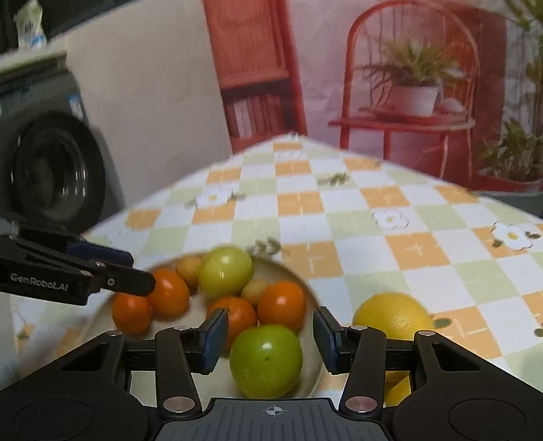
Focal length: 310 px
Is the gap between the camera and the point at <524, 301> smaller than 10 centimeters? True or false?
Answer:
False.
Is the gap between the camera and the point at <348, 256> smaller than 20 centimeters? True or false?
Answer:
False.
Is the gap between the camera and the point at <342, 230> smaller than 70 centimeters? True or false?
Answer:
True.
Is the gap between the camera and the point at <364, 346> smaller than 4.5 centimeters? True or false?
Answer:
False.
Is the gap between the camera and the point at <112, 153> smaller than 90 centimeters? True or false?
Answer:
False.
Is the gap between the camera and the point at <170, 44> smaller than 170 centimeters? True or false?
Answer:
True.
